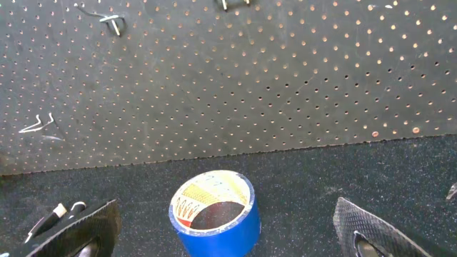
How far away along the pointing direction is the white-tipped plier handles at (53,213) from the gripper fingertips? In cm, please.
17.2 cm

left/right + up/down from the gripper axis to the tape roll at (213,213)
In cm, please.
1.9 cm left and 15.1 cm down

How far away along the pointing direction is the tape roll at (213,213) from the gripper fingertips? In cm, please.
13.0 cm

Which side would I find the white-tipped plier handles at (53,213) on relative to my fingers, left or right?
left

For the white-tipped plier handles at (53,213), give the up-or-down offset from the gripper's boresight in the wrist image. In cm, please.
20.3 cm down

